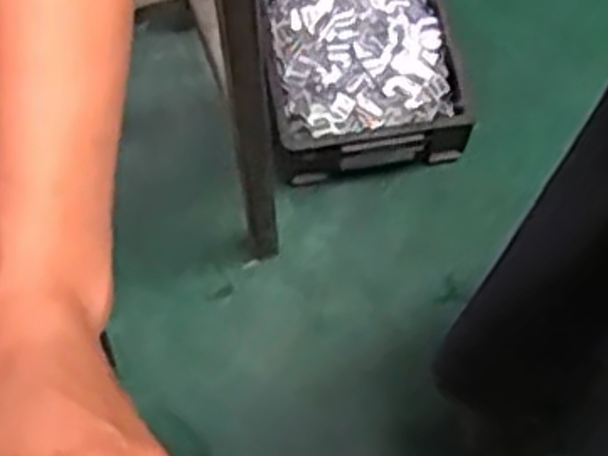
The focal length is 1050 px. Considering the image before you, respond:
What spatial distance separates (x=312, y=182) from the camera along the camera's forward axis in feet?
4.43

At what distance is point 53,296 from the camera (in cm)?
34.2

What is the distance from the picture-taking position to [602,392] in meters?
0.65

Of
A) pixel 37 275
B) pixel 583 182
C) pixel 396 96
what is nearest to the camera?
pixel 37 275

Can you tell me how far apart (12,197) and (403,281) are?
1003 millimetres

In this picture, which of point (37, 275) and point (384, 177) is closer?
point (37, 275)

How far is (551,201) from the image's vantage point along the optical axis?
0.58m

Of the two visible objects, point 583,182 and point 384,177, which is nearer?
point 583,182

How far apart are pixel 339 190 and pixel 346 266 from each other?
110mm

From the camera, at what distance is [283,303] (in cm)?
132.7

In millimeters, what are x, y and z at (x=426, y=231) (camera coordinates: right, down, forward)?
(161, 4, 1373)

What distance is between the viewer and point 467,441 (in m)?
1.21

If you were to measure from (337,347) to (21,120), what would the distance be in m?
0.98

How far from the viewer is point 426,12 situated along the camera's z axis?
4.416 ft

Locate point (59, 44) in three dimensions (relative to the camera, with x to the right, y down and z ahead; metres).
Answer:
(-0.085, -0.064, 0.364)

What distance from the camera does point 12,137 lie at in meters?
0.35

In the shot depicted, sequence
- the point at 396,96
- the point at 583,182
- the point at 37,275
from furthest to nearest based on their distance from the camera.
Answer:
the point at 396,96 > the point at 583,182 > the point at 37,275

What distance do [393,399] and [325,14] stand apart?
499 millimetres

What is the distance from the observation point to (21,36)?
14.21 inches

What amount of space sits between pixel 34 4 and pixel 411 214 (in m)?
1.05

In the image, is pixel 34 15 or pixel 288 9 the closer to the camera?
pixel 34 15

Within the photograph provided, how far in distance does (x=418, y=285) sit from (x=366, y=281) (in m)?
0.07

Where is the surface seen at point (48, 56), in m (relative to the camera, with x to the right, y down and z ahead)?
(-0.088, -0.059, 0.362)
